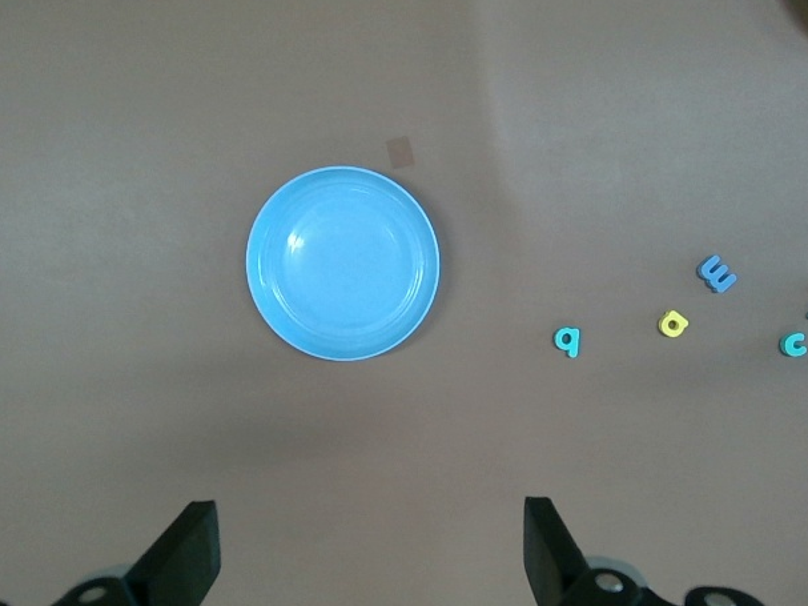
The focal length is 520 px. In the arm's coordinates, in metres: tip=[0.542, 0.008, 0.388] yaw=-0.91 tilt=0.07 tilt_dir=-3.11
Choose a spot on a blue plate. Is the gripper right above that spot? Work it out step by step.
Blue plate: at (344, 263)
Spot straight below the gripper: (411, 321)
Offset right in the picture ≈ -0.070 m
Offset up in the picture ≈ 0.060 m
Picture right, in the arm's axes = (cos(yaw), sin(yaw)) = (cos(-0.91), sin(-0.91)) = (0.614, -0.790)
Picture up, in the arm's axes = (-sin(yaw), cos(yaw)) = (0.790, 0.614)
Move = offset right × picture right + offset up × picture up = -0.070 × (0.614, -0.790) + 0.060 × (0.790, 0.614) = (0.004, 0.092) m
Target = tip + move = (0.542, 0.008) + (0.004, 0.092) = (0.546, 0.100) m
Length of the move = √(0.004² + 0.092²) = 0.092 m
Lined up (within 0.02 m)? 0.092 ≥ 0.02, so no
